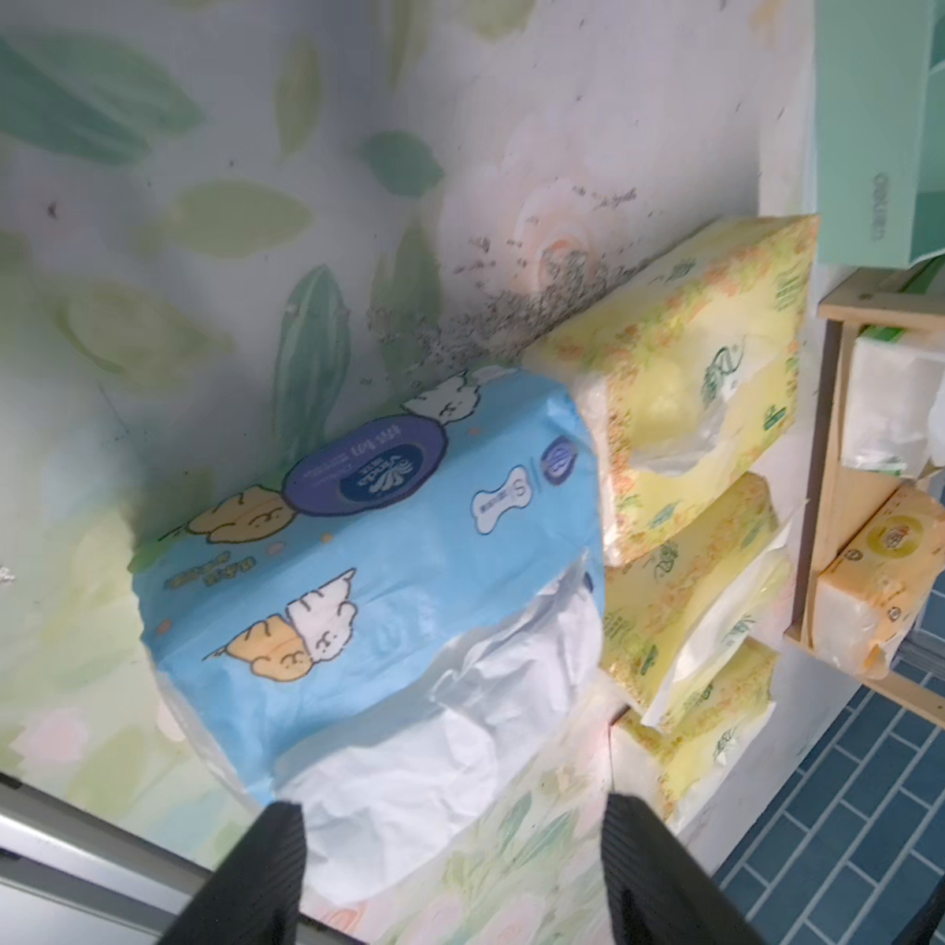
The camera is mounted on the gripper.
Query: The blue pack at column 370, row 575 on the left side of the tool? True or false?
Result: true
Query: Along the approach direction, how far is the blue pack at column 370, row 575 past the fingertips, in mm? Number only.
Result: 56
